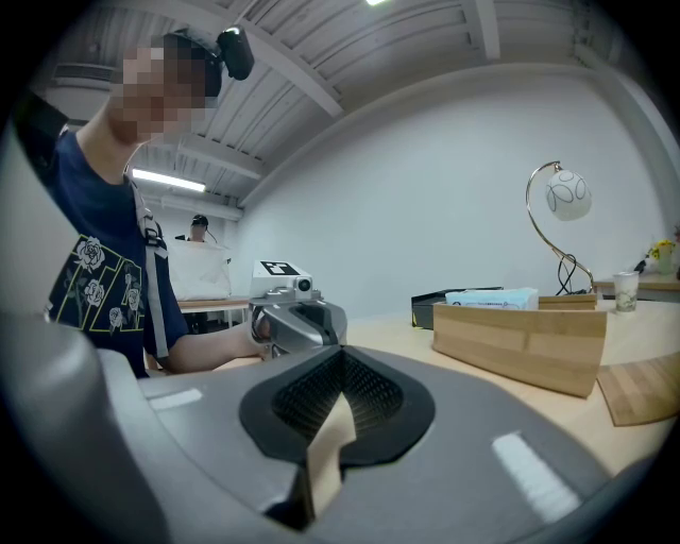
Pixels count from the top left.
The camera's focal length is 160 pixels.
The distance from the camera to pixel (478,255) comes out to ninety-two centimetres.
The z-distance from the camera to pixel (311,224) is one hundred ninety-three centimetres.
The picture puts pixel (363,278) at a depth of one hundred forty-eight centimetres.
